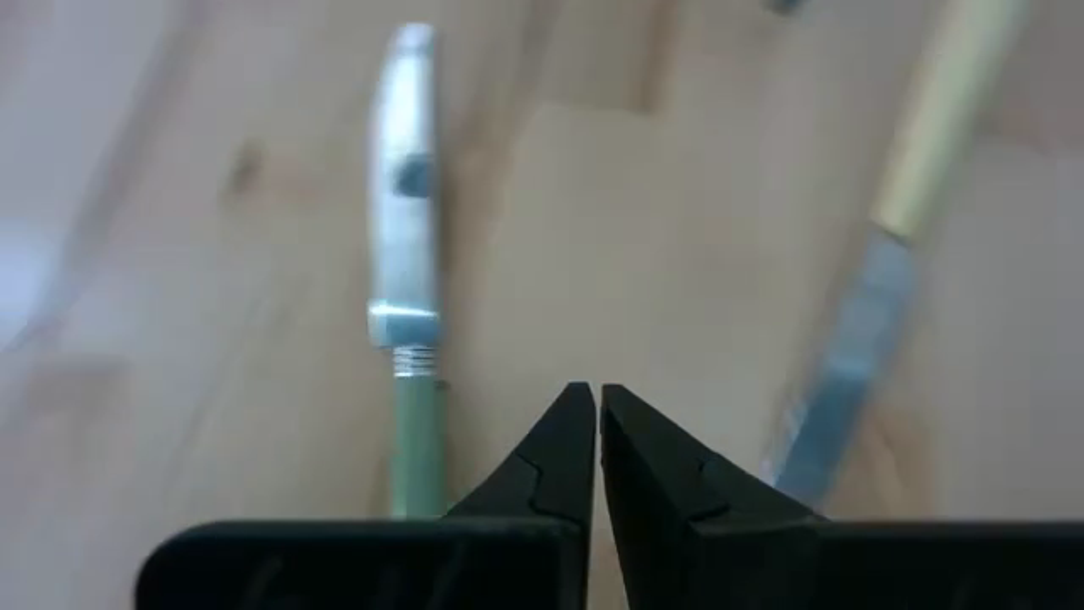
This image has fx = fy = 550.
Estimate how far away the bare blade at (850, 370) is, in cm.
14.7
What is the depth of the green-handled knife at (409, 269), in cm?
16.9
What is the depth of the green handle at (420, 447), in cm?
14.6
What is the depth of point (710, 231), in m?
0.17
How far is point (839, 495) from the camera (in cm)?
14.5
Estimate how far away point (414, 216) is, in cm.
17.0
